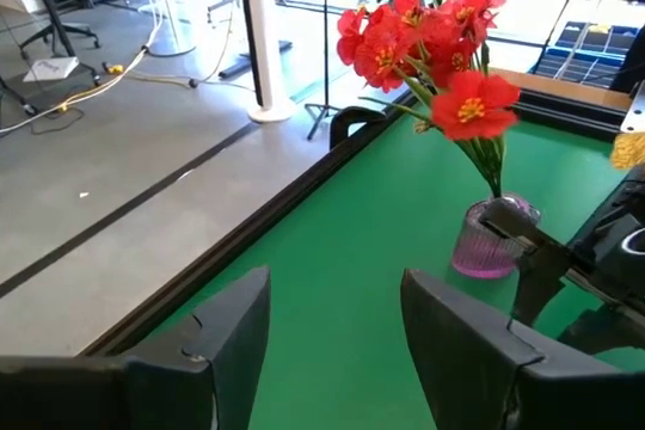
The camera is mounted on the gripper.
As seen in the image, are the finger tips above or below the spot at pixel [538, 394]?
Above
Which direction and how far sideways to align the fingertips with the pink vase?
Right: 16.6 cm
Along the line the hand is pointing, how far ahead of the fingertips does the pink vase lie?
Around 22.8 cm
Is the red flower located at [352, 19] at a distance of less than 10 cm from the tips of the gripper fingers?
No
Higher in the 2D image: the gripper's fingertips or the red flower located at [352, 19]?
The red flower located at [352, 19]
